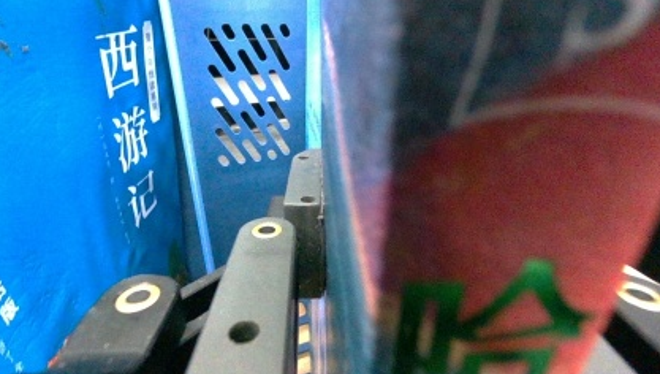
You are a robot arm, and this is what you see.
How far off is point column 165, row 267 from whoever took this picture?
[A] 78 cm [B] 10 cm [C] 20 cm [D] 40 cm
[C] 20 cm
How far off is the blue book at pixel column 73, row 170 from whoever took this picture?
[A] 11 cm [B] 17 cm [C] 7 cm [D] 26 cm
[A] 11 cm
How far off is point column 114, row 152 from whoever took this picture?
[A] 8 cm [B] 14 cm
[B] 14 cm
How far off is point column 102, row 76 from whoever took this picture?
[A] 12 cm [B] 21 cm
[A] 12 cm
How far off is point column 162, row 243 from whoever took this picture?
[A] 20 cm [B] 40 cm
[A] 20 cm
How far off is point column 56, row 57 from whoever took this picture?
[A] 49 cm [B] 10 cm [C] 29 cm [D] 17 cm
[B] 10 cm
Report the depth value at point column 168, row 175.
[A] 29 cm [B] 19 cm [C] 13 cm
[B] 19 cm
